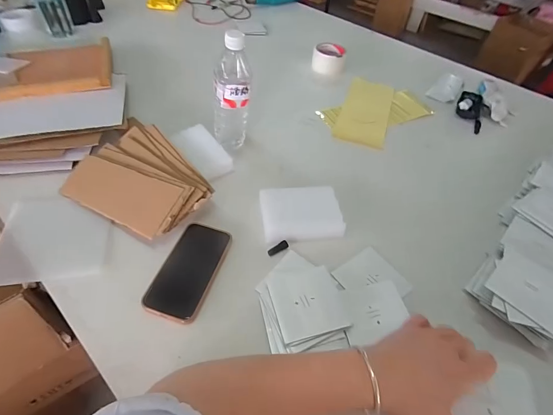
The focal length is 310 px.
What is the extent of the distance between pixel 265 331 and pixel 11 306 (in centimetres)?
53.3

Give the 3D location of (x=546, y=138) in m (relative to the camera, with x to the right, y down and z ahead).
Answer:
(0.685, -0.176, 0.815)

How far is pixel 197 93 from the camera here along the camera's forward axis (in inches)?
36.62

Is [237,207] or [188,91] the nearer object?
[237,207]

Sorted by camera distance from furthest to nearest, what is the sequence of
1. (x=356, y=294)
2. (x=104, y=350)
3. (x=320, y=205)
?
(x=320, y=205)
(x=356, y=294)
(x=104, y=350)

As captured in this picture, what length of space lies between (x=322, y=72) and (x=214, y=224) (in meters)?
0.587

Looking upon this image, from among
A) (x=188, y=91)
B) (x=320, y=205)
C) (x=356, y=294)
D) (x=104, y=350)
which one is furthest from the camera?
(x=188, y=91)

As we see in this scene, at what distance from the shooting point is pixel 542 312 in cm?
41.6

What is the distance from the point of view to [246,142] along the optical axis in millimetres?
665

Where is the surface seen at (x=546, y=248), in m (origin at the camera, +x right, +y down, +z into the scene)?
(0.408, 0.062, 0.488)

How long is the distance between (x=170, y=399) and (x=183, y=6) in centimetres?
123.8

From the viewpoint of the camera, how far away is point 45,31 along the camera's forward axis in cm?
89.2

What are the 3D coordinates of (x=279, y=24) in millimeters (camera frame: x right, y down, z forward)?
(10, -620, 1059)

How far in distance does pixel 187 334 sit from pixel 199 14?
1094 millimetres

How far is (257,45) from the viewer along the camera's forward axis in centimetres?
95.6

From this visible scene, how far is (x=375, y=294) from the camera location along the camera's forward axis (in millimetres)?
459

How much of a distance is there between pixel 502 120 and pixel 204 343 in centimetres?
84.1

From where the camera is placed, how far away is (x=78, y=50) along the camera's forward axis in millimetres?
779

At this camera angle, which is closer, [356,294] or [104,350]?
[104,350]

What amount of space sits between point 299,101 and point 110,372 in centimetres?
67.4

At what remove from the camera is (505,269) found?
0.450m

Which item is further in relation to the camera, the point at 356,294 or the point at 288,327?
the point at 356,294

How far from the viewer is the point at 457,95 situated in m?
0.837
